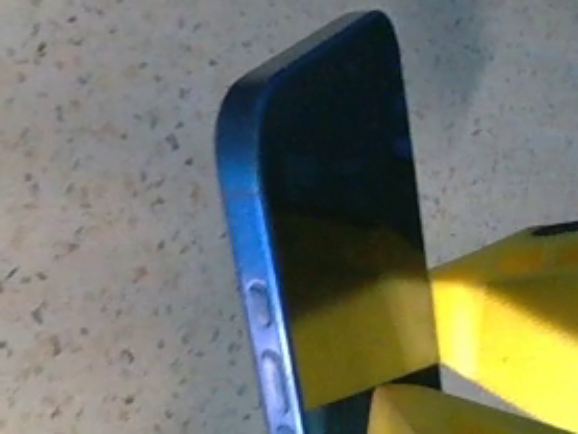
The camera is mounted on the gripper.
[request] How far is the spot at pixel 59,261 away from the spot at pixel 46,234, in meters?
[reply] 0.007 m
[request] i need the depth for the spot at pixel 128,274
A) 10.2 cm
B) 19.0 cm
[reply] B
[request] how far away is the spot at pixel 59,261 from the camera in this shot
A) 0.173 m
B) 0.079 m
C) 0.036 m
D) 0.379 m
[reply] A
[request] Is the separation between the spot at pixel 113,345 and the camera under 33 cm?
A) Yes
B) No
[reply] A
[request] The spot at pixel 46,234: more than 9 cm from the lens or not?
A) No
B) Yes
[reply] B
